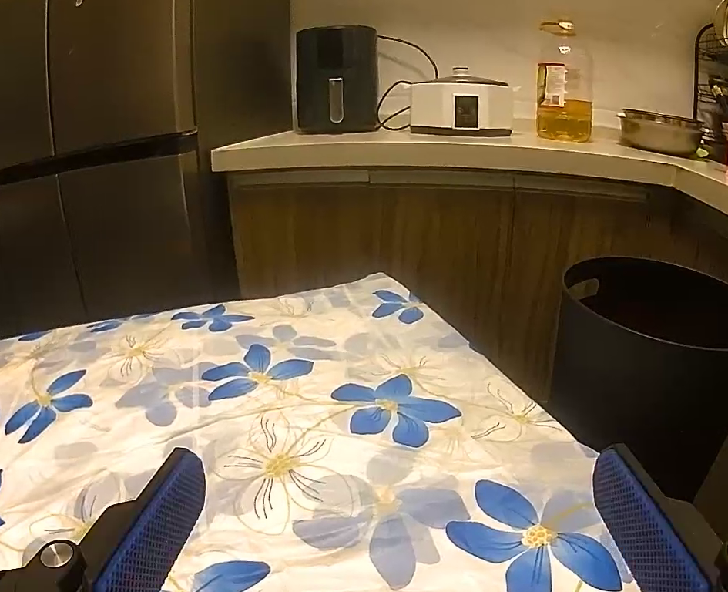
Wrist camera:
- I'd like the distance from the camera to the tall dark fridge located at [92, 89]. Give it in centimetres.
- It's about 82.9 centimetres away.
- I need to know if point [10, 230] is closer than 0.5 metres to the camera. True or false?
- False
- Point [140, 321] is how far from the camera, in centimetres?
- Roughly 54.2 centimetres.
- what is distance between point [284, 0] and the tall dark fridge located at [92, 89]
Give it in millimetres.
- It's about 724 millimetres.
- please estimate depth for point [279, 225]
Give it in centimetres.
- Roughly 103.3 centimetres from the viewpoint.
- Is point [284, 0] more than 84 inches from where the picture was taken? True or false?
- False
